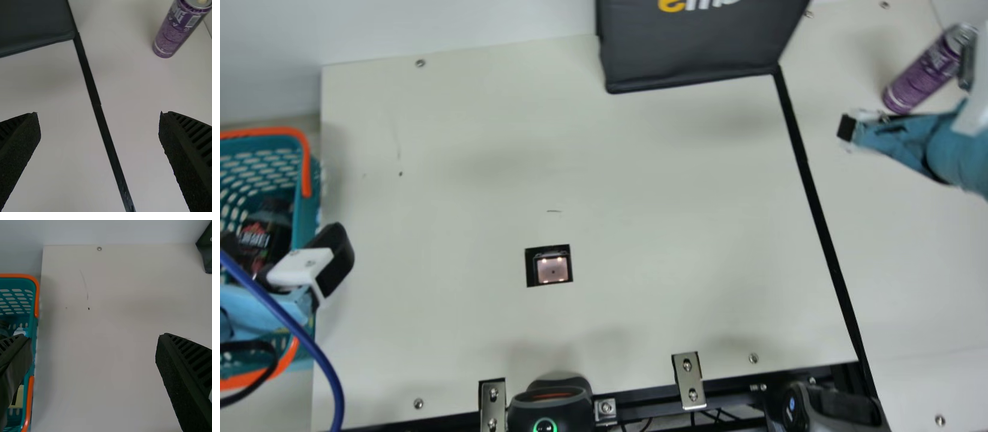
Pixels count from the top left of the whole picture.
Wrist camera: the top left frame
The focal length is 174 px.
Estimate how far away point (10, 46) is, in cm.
35.8
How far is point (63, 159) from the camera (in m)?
0.34
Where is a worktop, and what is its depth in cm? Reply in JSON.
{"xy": [125, 83], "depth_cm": 37.7}
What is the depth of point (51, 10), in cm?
31.3
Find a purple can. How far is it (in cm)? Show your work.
Position in the image: (174, 33)
Edge pixels: (167, 12), (192, 32)
Span in the image = sqrt((192 - 167)^2 + (32 - 12)^2) = 32 px
True span ≈ 5.6 cm
Depth = focal length * true span / span in the image = 174 * 5.6 / 32 = 30.4 cm
